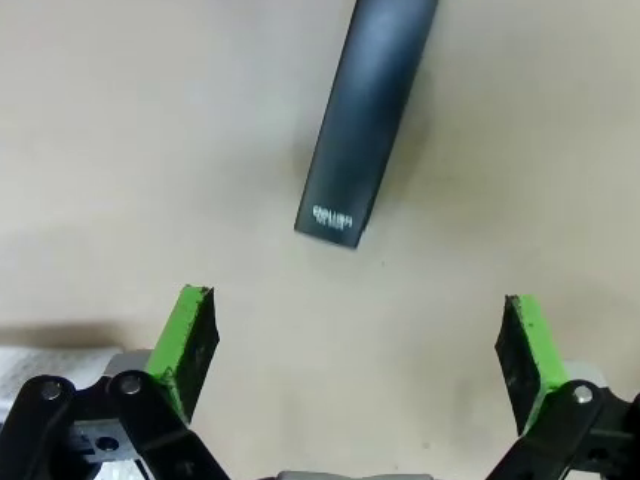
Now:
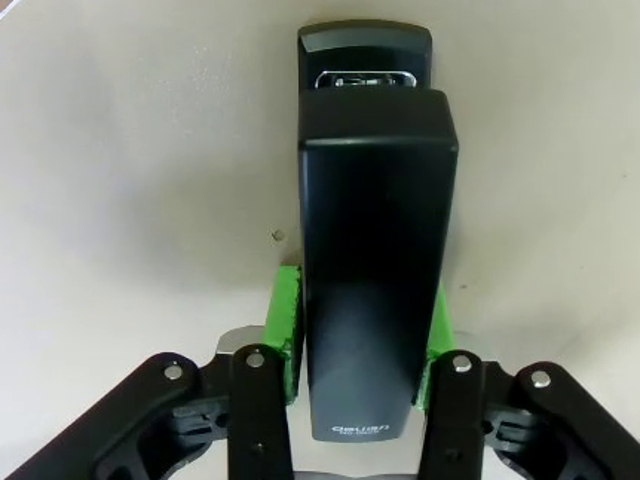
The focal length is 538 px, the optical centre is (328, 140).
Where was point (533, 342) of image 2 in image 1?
[484, 250]
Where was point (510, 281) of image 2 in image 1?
[479, 183]
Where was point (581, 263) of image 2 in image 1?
[532, 192]
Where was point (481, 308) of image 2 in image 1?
[455, 199]
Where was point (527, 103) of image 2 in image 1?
[520, 54]
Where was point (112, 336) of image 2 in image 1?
[190, 132]
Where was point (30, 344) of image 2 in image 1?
[121, 123]
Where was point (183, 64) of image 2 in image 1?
out of view
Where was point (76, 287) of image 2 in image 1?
[187, 84]
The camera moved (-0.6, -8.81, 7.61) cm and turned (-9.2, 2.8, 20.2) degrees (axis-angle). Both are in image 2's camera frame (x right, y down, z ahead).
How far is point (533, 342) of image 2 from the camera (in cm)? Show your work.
Match in image 1: (484, 250)
Lens distortion: too large to triangulate
Depth ~ 17.9 cm
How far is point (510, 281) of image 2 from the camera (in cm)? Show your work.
Match in image 1: (479, 183)
Lens distortion: too large to triangulate
Depth ~ 16.6 cm
